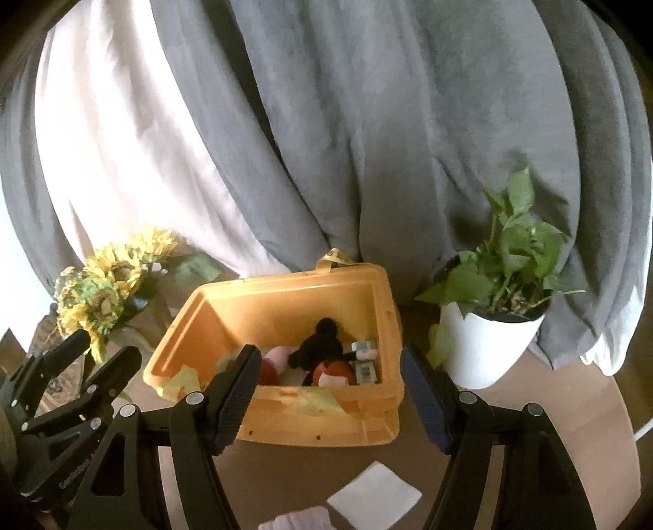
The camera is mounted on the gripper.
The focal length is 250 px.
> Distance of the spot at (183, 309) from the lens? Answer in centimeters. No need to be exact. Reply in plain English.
The spot at (183, 309) sits 32 cm from the camera.
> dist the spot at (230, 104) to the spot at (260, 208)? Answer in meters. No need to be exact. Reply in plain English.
The Euclidean distance from the spot at (230, 104) to the spot at (260, 208) measures 0.16 m.
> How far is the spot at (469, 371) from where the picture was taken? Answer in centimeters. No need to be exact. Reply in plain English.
The estimated depth of the spot at (469, 371) from the camera is 27 cm.
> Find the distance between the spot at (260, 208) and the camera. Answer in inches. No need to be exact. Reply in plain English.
Relative to the camera, the spot at (260, 208) sits at a depth of 13 in.
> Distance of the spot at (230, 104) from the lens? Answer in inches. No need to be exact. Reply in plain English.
The z-distance from the camera to the spot at (230, 104) is 9 in.
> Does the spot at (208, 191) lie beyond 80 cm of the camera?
no
